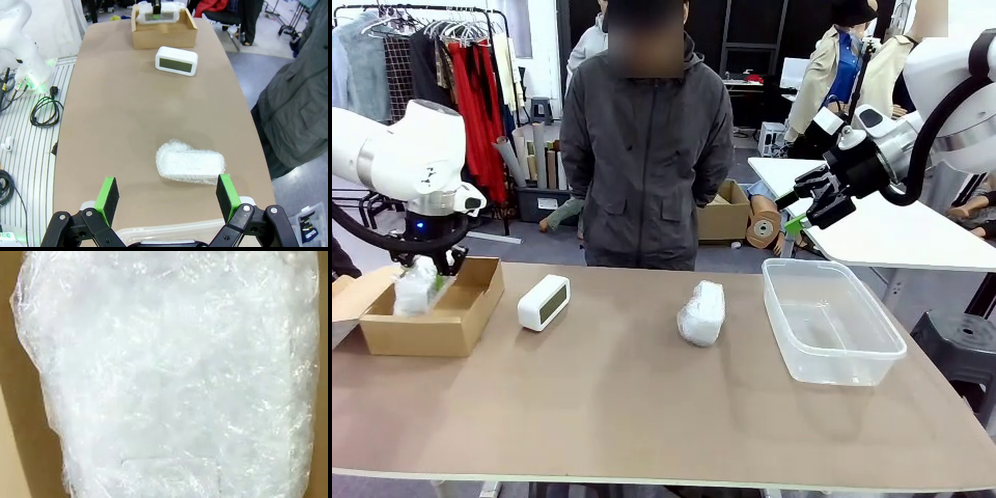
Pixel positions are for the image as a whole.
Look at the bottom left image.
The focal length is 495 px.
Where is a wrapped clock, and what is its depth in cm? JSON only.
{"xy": [172, 407], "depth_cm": 9.4}
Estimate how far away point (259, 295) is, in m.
0.08
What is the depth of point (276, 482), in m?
0.10
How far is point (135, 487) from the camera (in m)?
0.10
